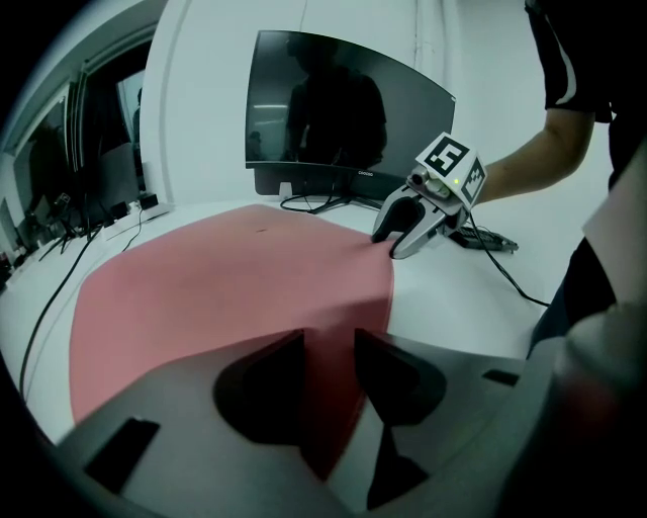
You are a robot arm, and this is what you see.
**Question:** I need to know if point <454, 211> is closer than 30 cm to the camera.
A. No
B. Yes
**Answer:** B

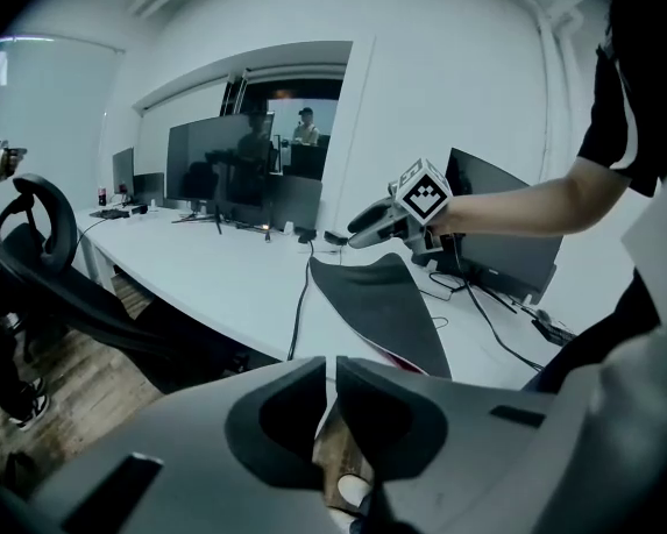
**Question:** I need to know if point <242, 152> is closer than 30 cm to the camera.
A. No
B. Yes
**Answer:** A

